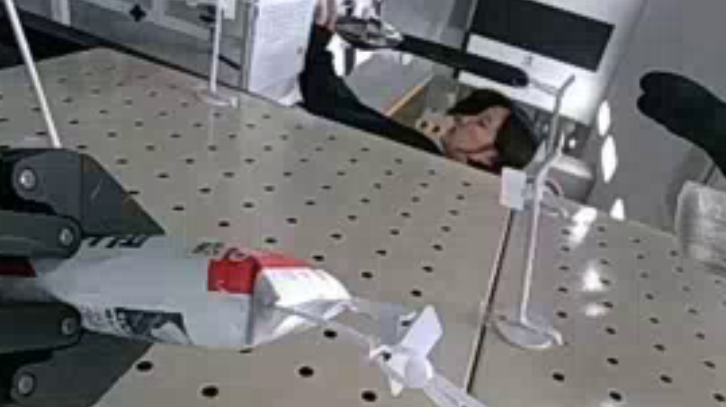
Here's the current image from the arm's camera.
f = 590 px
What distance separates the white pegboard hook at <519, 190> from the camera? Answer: Looks like 28 cm.
